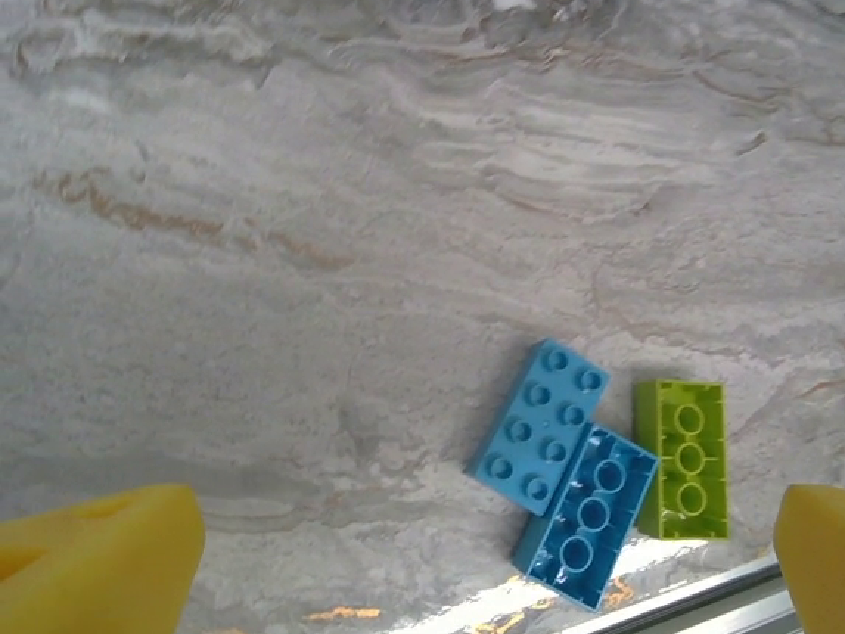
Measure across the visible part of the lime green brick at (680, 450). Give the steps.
Actual span ≈ 6.4 cm
Edge pixels: (678, 380), (683, 538)
Apparent span = √((683 − 678)² + (538 − 380)²) = 158 px
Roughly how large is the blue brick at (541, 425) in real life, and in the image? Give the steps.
Actual span ≈ 6.2 cm
Edge pixels: (505, 494), (578, 356)
Apparent span = √((578 − 505)² + (494 − 356)²) = 156 px
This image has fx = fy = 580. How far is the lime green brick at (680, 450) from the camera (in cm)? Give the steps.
Depth = focal length × actual span ÷ apparent span = 580 × 6.4 ÷ 158 = 23.5 cm
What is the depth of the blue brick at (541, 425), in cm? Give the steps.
Depth = focal length × actual span ÷ apparent span = 580 × 6.2 ÷ 156 = 23.1 cm
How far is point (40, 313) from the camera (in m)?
0.215
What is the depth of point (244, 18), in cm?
25.8
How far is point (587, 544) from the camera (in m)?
0.220
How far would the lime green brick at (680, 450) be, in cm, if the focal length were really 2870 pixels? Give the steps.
Depth = focal length × actual span ÷ apparent span = 2870 × 6.4 ÷ 158 = 116.3 cm
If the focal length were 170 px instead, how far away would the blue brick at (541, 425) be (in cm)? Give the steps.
Depth = focal length × actual span ÷ apparent span = 170 × 6.2 ÷ 156 = 6.8 cm
